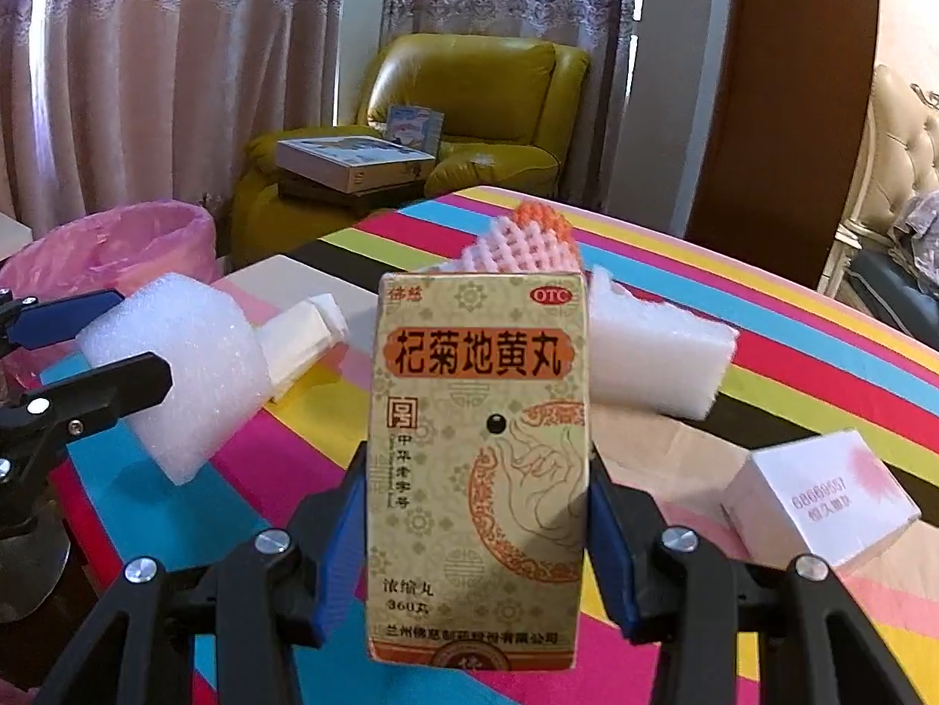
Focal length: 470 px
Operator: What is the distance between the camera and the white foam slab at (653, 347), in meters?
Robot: 0.227 meters
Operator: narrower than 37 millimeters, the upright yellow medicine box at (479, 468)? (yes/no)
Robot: no
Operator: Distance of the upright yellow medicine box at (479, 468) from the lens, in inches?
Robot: 3.9 inches
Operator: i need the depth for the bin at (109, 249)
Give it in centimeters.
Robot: 40.3 centimeters
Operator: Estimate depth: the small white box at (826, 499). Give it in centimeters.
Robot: 15.0 centimeters
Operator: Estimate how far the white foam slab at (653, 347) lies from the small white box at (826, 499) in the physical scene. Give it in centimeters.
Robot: 11.7 centimeters
